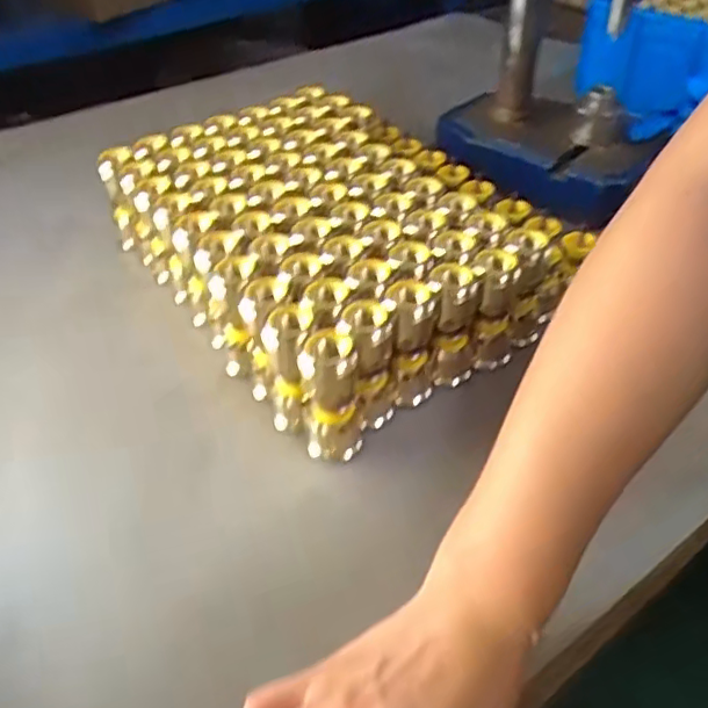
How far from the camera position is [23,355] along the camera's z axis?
0.461 m

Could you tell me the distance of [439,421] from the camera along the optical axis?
41.6 cm

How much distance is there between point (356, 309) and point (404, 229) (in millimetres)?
91

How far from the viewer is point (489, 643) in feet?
0.878

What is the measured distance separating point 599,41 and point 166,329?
20.54 inches

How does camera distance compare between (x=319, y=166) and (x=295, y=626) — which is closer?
(x=295, y=626)

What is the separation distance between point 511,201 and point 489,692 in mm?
354

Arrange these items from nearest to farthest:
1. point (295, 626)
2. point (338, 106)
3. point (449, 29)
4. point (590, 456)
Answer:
point (590, 456), point (295, 626), point (338, 106), point (449, 29)

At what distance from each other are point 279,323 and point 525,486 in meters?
0.169

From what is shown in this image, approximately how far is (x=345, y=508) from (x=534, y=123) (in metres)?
0.395

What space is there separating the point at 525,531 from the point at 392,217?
25.1 cm

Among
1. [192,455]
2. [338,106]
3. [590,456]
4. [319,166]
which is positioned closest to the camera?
[590,456]

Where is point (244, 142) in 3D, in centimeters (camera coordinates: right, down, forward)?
(-8.7, -16.9, 54.0)

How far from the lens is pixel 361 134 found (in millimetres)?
555

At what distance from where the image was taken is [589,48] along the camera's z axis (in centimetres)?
69.6

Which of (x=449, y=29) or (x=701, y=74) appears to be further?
(x=449, y=29)

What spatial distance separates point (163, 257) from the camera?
0.514 m

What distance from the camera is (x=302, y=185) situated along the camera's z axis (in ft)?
1.630

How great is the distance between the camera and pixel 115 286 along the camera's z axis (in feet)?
1.782

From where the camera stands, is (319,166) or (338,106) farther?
(338,106)

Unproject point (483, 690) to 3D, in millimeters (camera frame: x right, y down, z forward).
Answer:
(50, 130, 261)

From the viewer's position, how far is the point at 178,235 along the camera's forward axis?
44.7 cm

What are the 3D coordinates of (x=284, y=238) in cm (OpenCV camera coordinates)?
(-4.5, -7.6, 44.3)
